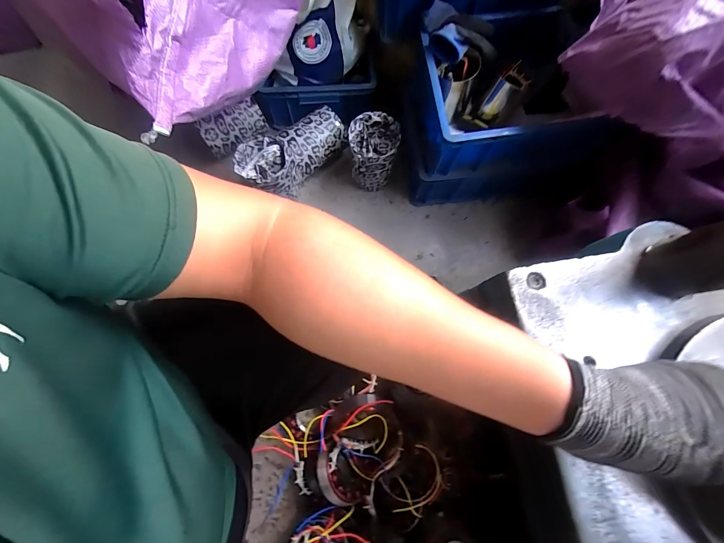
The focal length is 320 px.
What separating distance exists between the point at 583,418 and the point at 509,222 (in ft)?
2.405

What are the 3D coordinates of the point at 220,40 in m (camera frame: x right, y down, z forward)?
(-0.199, -0.325, 0.446)

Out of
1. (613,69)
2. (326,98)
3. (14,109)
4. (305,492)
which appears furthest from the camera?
(326,98)

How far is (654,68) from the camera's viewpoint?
0.413 meters

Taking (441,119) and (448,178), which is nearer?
(441,119)

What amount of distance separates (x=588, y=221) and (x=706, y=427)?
603mm

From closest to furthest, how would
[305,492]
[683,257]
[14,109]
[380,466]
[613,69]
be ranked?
1. [14,109]
2. [683,257]
3. [613,69]
4. [380,466]
5. [305,492]

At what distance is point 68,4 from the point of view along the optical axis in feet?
1.160

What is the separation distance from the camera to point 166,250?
205 millimetres

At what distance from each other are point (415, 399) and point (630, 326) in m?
0.407

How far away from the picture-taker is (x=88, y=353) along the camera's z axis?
8.07 inches

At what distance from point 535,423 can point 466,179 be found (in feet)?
2.100

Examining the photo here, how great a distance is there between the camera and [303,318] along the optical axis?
0.245 meters

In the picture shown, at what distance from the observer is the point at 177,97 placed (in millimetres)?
401

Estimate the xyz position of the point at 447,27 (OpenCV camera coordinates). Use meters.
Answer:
(0.165, -0.470, 0.609)

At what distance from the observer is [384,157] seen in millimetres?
732

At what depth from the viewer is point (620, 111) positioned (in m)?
0.483

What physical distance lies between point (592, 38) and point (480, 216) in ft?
1.398

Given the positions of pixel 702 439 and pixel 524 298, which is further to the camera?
pixel 524 298

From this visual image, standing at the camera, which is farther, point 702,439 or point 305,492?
point 305,492

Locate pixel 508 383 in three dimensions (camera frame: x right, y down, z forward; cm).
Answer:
(9.5, 7.3, 20.5)

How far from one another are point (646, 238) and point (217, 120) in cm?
87.5

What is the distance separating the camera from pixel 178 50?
0.398 meters
